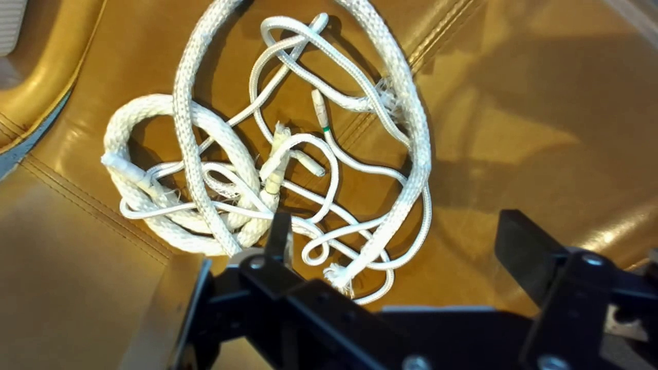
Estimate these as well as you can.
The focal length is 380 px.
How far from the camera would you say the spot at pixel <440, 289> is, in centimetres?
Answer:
34.4 cm
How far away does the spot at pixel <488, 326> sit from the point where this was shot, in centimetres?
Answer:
8.9 cm
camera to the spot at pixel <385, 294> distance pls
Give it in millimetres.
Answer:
358 mm
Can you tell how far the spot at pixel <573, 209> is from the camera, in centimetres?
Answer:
28.7 cm
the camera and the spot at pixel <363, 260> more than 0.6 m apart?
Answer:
No
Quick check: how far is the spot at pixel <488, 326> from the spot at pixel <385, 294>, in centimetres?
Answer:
27.9 cm
